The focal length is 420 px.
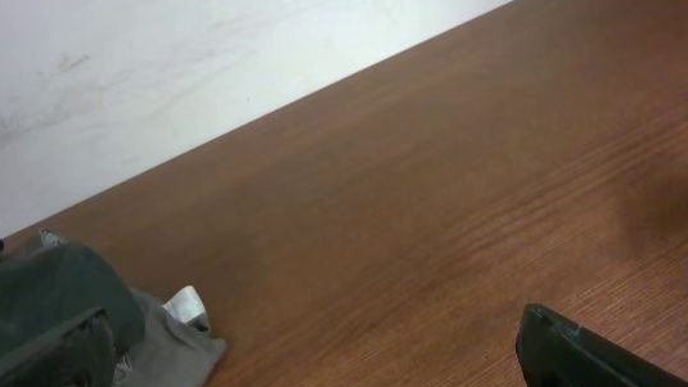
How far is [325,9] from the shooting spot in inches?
23.60

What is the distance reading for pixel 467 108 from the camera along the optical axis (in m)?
0.49

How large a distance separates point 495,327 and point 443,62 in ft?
1.44

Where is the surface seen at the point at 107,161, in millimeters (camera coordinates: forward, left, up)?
(558, 329, 45)

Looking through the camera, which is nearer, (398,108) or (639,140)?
(639,140)

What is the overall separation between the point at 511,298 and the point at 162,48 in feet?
1.63

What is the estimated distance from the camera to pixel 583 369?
77 mm

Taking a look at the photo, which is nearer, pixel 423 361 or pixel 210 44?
pixel 423 361

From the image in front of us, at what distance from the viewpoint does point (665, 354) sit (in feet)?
0.77

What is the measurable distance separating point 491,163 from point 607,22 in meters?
0.34

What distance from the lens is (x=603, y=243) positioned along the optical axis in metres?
0.30

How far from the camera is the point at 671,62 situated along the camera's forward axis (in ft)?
1.49

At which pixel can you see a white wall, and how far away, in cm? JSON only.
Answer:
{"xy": [165, 39], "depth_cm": 52.2}

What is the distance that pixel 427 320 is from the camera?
0.28 meters

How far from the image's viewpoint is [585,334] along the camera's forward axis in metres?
0.08

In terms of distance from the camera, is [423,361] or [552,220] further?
[552,220]

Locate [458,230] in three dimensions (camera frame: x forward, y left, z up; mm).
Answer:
(342, -91, -30)

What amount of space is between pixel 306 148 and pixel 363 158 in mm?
86
